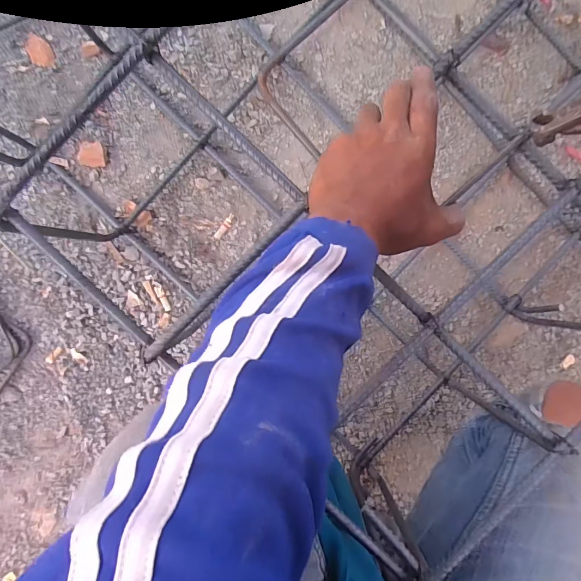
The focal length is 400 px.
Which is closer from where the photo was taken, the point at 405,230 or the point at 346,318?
the point at 346,318

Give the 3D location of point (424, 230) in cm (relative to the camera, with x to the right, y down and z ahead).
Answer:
(10.3, -4.6, 30.8)

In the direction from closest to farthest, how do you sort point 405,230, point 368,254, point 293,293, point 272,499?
1. point 272,499
2. point 293,293
3. point 368,254
4. point 405,230

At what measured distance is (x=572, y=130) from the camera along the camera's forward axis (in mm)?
308

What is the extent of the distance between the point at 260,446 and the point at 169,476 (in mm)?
31

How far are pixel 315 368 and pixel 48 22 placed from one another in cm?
67.4

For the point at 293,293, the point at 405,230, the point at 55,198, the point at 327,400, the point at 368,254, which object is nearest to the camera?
the point at 327,400

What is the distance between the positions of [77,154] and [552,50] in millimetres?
739

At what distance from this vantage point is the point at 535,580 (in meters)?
0.368

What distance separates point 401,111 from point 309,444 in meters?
0.252

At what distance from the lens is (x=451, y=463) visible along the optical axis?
0.507 meters

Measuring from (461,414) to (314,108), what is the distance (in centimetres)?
53.4

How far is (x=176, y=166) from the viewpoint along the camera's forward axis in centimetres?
59.4

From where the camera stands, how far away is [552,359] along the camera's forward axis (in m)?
0.658

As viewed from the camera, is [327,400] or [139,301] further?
[139,301]

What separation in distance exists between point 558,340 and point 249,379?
681 mm

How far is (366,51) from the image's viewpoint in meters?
0.601

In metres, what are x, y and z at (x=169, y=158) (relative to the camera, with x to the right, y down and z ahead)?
(-0.179, -0.196, 0.596)

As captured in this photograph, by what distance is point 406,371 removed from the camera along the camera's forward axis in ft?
2.096

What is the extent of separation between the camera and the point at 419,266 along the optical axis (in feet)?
2.057

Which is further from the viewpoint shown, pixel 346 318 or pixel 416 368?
pixel 416 368

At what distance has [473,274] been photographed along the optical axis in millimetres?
626

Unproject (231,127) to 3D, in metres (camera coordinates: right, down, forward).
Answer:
(-0.048, -0.134, 0.331)
